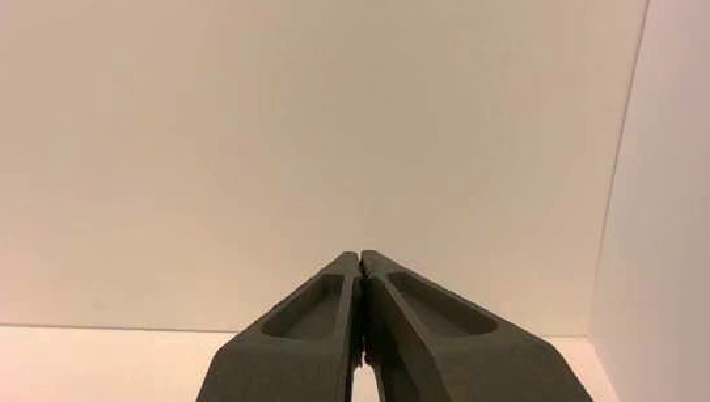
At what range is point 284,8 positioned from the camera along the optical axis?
468mm

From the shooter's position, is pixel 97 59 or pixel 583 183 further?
pixel 583 183

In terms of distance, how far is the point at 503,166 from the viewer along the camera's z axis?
0.53m

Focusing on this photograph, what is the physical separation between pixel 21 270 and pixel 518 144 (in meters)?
0.52

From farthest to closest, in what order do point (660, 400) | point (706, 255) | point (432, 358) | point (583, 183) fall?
1. point (583, 183)
2. point (660, 400)
3. point (706, 255)
4. point (432, 358)

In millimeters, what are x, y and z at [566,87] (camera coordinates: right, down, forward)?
(187, -102, 499)

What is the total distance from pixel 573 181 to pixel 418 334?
0.49 metres

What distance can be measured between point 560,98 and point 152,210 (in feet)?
1.31

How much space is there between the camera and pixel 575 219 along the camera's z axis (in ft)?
1.81

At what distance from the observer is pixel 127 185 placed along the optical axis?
1.750 feet

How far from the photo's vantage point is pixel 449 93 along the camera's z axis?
19.67 inches

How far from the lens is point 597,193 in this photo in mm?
542

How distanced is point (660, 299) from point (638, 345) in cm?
5.3

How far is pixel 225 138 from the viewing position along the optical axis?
0.52 m

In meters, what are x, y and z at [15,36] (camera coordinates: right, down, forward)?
(-0.304, -0.148, 0.475)

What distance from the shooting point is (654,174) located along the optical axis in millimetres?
470

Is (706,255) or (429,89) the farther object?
(429,89)

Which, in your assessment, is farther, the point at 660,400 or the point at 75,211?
the point at 75,211

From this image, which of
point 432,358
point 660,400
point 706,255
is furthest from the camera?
point 660,400

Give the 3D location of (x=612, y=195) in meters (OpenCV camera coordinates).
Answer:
(0.241, -0.006, 0.535)

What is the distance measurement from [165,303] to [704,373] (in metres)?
0.48

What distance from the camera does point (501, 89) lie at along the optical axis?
0.50 m

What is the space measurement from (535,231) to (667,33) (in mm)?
208
